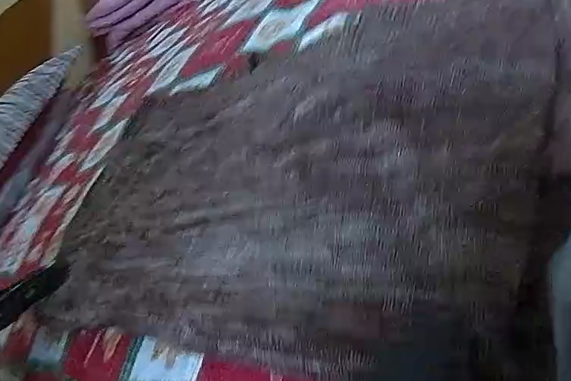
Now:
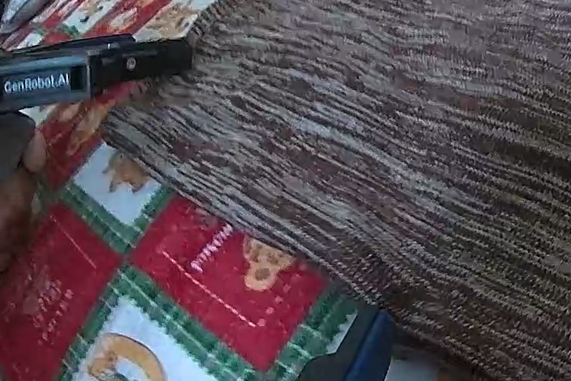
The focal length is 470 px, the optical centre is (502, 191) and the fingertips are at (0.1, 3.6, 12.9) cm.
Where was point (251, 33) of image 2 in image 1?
[92, 228]
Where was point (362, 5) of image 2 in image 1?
[138, 184]
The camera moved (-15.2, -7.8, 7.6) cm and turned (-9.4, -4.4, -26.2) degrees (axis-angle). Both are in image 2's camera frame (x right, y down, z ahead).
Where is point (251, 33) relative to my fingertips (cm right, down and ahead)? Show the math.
Match in image 1: (92, 228)
Lens distortion: too large to triangulate
Estimated depth ≈ 21.2 cm
Right of the camera ≈ -13.2 cm
Down from the camera ≈ -8.3 cm
From the fingertips = (right, down, depth) − fingertips = (-13.2, -8.3, 21.2) − (0.1, 3.6, 12.9) = (-13.3, -11.9, 8.3) cm
Would the fingertips close on that exact spot? no
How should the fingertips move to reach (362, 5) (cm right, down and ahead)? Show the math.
Match in image 1: (138, 184)
Lens distortion: too large to triangulate
Estimated depth ≈ 22.0 cm
Right of the camera ≈ -7.2 cm
Down from the camera ≈ -9.5 cm
From the fingertips = (right, down, depth) − fingertips = (-7.2, -9.5, 22.0) − (0.1, 3.6, 12.9) = (-7.3, -13.1, 9.1) cm
Would the fingertips close on that exact spot? no
